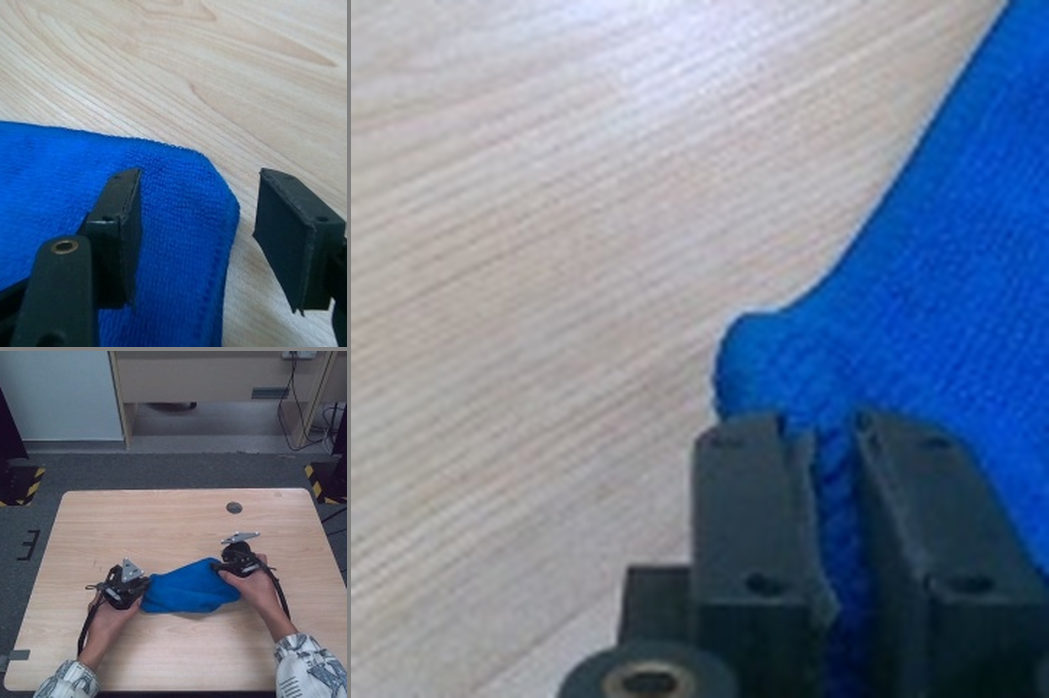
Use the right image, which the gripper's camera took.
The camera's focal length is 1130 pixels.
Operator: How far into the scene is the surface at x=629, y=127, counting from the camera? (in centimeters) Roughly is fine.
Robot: 19cm
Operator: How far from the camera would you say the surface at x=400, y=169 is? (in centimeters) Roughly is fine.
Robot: 18cm
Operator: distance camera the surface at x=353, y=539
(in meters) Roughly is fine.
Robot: 0.15m
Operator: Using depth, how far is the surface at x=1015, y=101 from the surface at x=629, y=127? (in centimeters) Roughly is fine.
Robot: 6cm
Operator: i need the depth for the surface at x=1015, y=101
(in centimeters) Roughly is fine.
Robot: 18cm
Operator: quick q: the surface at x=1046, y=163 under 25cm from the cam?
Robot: yes
